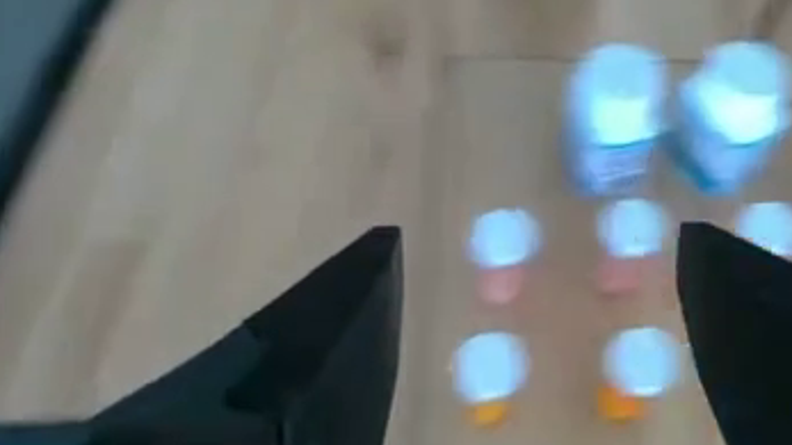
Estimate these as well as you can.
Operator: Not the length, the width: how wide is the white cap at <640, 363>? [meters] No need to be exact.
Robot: 0.03 meters.
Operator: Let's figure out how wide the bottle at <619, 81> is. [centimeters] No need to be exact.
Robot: 5 centimeters.
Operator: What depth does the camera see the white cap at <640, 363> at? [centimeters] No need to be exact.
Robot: 31 centimeters.
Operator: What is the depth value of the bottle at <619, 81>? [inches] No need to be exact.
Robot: 15 inches.
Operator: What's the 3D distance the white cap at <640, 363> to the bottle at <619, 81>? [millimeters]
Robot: 138 millimeters.
